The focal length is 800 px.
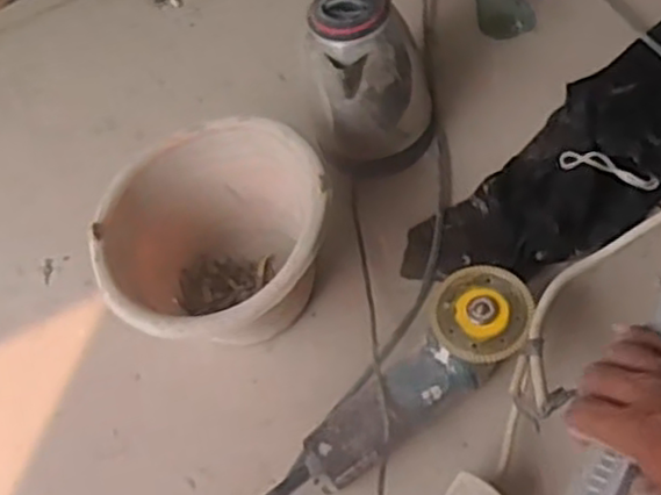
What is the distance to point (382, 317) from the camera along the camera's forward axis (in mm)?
888

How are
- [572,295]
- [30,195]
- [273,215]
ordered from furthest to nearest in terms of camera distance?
[30,195], [273,215], [572,295]

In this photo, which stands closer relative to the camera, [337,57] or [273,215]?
[337,57]

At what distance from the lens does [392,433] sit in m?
0.786

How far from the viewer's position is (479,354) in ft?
2.617

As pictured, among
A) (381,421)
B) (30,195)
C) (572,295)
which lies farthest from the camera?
(30,195)

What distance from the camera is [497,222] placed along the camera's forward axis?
933mm

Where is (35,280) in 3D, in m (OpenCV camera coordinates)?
(-0.367, 0.036, 1.016)

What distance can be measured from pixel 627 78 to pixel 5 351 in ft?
2.693

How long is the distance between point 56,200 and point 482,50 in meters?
0.628

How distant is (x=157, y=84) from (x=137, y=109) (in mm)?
49

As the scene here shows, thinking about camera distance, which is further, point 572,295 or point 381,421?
point 572,295

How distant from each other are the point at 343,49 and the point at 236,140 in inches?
6.20

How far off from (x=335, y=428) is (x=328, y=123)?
354mm

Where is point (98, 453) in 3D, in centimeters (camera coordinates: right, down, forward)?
(-24.5, 21.1, 89.0)

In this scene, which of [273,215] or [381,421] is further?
[273,215]

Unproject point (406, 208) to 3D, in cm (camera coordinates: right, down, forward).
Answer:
(9.2, -5.1, 97.3)

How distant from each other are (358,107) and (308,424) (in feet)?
1.155

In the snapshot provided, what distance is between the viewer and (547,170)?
0.932 metres

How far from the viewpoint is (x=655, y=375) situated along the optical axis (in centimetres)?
44.7

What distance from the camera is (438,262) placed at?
3.057 feet

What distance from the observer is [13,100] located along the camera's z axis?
1.200 m

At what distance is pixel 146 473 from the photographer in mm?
875
